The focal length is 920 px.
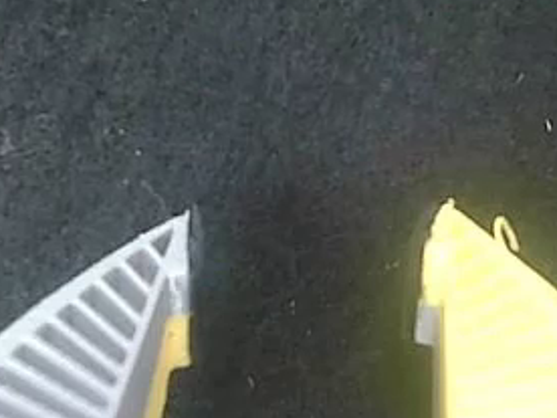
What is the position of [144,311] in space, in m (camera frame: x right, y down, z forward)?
(-0.015, 0.011, 0.105)

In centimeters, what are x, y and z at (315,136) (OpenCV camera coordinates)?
(0.6, -1.1, 14.3)

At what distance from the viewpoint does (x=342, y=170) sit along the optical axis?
144 millimetres

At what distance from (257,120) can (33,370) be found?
0.060 metres

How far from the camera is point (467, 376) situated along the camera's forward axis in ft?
0.335

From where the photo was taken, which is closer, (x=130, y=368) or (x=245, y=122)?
(x=130, y=368)

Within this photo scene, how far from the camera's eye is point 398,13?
0.469 feet

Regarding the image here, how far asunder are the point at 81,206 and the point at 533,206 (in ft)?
0.236

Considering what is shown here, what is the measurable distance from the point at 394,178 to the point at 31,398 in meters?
0.074

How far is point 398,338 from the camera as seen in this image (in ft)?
0.487

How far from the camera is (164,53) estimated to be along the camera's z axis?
0.138 m

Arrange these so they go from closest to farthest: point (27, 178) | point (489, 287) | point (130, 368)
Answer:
point (130, 368) → point (489, 287) → point (27, 178)

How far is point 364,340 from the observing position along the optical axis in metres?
0.148

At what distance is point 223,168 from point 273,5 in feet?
0.087

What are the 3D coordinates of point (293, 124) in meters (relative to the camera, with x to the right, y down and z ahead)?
(0.002, -0.013, 0.142)

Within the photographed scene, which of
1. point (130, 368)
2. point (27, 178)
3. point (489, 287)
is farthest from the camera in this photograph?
point (27, 178)

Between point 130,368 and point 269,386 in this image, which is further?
point 269,386

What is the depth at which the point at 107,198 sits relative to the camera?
13.9cm

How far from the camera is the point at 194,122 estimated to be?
0.140m

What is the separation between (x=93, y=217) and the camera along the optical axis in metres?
0.139

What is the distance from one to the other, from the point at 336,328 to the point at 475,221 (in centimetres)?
2.8

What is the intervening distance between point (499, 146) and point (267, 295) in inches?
1.75

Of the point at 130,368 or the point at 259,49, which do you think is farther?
the point at 259,49
